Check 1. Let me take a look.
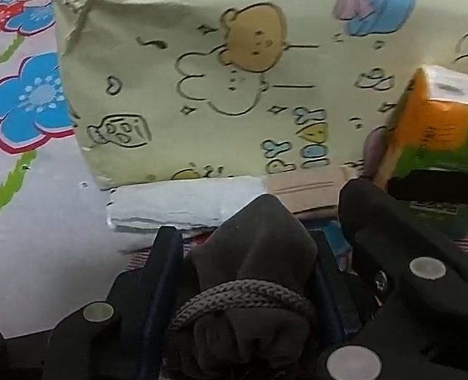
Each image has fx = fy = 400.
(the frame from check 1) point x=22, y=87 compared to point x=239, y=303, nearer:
point x=239, y=303
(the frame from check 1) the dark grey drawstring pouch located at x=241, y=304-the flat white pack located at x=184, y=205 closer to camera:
the dark grey drawstring pouch
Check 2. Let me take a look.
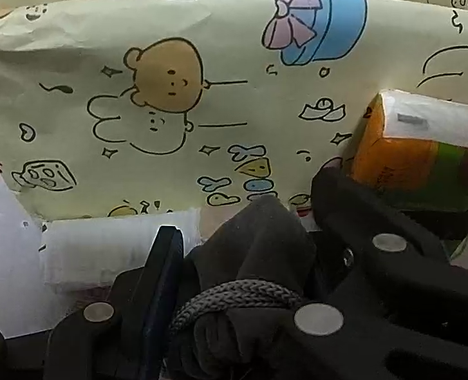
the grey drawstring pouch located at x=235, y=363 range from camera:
8.5cm
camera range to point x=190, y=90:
10.1cm
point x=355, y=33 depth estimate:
9.7cm
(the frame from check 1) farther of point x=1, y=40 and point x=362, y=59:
point x=1, y=40
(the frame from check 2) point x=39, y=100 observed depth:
9.8cm
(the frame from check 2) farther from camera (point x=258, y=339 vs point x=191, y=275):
point x=191, y=275
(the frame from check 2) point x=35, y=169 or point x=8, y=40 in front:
point x=8, y=40
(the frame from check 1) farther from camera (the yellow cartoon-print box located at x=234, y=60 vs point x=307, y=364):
the yellow cartoon-print box located at x=234, y=60
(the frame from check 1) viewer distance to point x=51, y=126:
19.7cm
